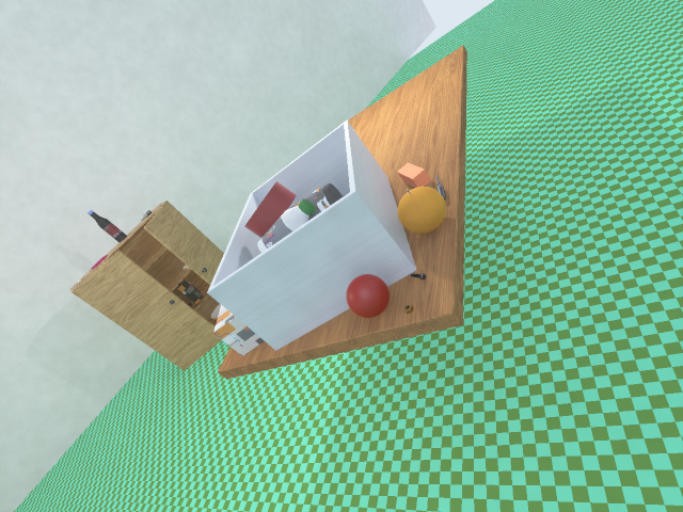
How much larger is the depth of the bottle at x=286, y=224 than that of the ball at x=367, y=296 (meters)? -> 0.141 metres
how far away is the block at x=414, y=175 from the camera in this shot
Use meters. -> 0.800 metres
Tell which is farther away: pixel x=332, y=194 or pixel x=345, y=361. -> pixel x=345, y=361
Work out how far pixel x=652, y=484 is from the camera's viewpoint. Use meters. -> 0.744 metres
Please report the distance between the lens and pixel x=522, y=329. Use meters. -> 1.153 metres
